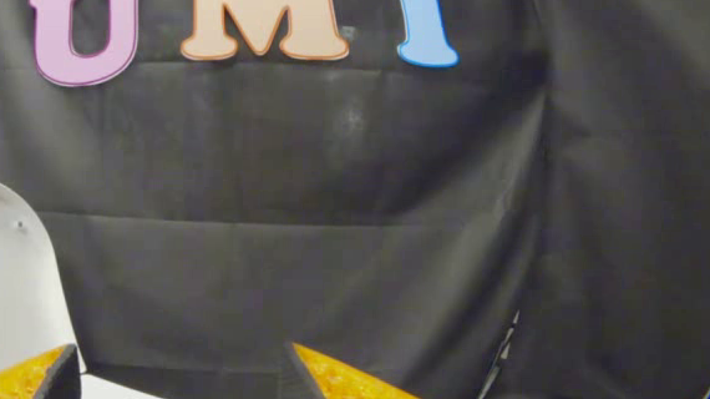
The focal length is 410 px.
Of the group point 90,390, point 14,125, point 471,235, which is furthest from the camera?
point 471,235

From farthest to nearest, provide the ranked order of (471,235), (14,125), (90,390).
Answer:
(471,235)
(14,125)
(90,390)

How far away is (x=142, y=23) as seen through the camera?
686 mm

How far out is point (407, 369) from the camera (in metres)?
0.909

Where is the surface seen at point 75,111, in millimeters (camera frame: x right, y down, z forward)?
(-567, -220, 686)

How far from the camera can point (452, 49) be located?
0.878 m

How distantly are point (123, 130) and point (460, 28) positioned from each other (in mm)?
817

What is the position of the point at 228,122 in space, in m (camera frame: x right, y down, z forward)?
(-0.242, -0.174, 0.761)

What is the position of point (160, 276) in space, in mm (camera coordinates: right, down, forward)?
(-391, 186, 756)

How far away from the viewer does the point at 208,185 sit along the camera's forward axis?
777 millimetres

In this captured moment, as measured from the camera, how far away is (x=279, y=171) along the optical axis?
2.651 ft

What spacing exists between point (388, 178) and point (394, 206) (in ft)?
0.227

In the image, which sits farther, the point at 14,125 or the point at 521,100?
the point at 521,100

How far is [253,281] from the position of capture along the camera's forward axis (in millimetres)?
812

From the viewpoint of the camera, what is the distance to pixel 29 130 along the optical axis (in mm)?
654

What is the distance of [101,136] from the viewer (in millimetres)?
708

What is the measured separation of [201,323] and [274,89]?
22.76 inches

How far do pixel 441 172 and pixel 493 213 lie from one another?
0.181m

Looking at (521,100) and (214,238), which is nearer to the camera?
(214,238)

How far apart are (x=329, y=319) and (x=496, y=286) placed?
432mm

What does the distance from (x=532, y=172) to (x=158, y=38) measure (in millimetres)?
928

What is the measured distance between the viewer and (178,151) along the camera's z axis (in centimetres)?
75.3

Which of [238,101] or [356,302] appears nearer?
[238,101]
